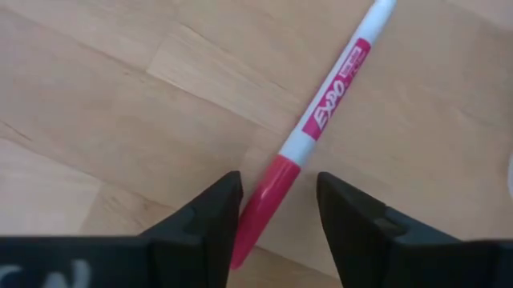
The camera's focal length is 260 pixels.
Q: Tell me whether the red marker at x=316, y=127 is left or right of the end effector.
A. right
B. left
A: A
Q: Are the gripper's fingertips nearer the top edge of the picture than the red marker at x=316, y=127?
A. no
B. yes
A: A
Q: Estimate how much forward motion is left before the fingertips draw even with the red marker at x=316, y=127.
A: 0.7 cm.
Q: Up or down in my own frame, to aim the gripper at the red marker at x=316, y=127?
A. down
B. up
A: B
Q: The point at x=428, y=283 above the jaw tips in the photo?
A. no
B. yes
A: A
